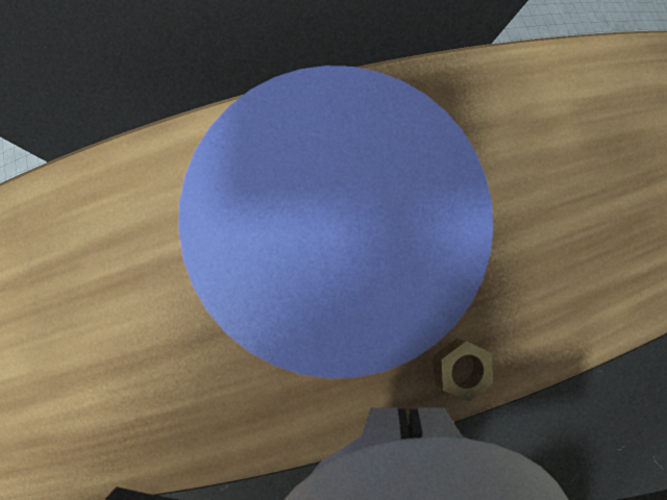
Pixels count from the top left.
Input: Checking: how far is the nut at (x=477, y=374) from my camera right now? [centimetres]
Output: About 13 centimetres.
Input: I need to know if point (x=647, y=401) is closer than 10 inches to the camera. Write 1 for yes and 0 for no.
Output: 1
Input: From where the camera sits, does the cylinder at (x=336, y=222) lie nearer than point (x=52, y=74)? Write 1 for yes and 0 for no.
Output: 1
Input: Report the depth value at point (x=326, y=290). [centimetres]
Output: About 9 centimetres.
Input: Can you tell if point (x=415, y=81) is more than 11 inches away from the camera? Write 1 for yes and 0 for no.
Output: 0
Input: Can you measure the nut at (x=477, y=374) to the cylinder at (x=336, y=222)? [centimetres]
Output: About 8 centimetres.
